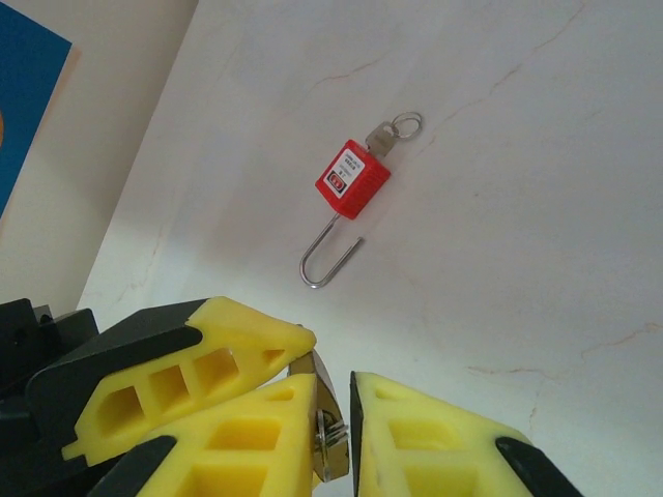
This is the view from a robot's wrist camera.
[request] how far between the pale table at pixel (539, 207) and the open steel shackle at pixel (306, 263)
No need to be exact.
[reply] approx 17 centimetres
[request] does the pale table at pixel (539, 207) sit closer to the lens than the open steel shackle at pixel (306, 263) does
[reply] yes
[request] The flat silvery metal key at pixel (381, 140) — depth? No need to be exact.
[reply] I'd say 29 centimetres.
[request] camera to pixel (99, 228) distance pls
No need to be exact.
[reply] Maybe 69 centimetres.
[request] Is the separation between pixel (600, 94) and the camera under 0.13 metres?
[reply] no
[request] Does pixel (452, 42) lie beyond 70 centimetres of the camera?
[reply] no
